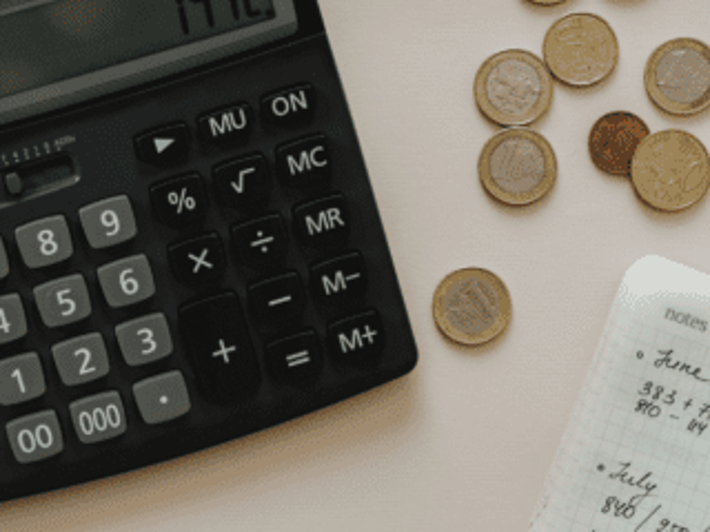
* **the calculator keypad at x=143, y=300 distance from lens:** 36.6 cm
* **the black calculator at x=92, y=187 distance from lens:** 36.8 cm
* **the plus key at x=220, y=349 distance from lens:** 36.5 cm
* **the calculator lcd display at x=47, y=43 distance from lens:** 36.3 cm
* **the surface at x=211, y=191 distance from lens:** 36.8 cm
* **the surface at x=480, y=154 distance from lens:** 38.9 cm
